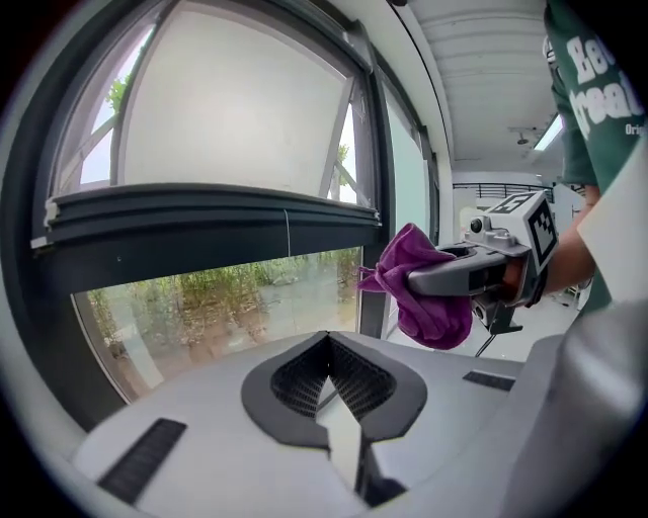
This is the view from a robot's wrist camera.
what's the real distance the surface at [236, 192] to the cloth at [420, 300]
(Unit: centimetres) 27.7 centimetres
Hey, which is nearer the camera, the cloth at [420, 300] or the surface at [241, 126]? the cloth at [420, 300]
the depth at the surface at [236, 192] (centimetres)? 20.9 centimetres
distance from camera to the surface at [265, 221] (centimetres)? 25.4 centimetres
